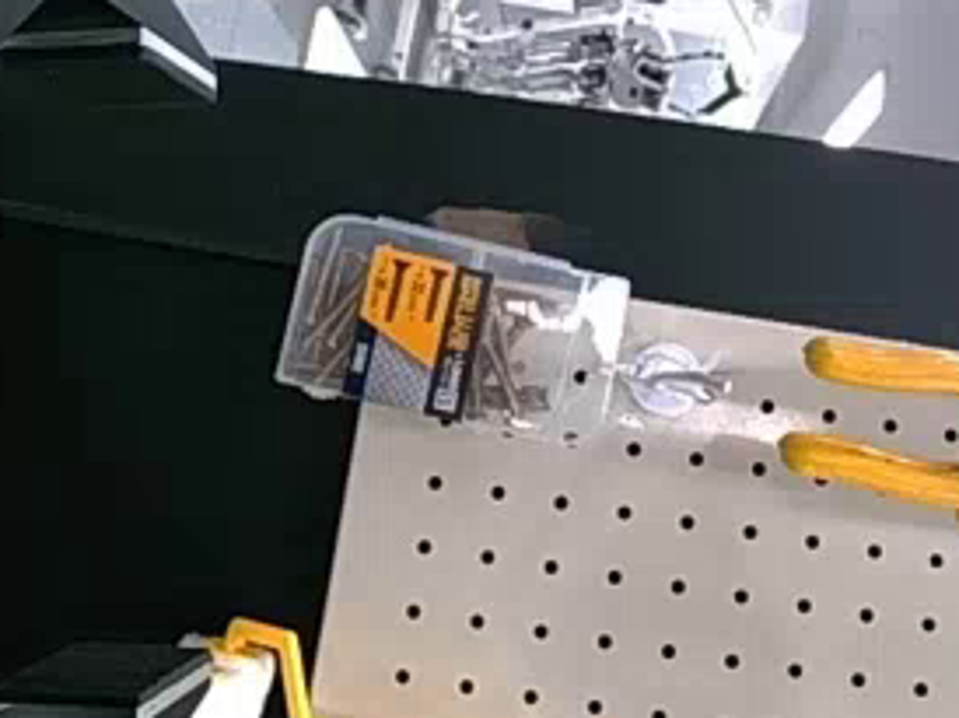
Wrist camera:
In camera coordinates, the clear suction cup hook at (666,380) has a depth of 35.3 cm.
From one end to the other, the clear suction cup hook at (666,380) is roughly 5.1 cm.
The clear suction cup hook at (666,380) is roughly 3.3 cm across.
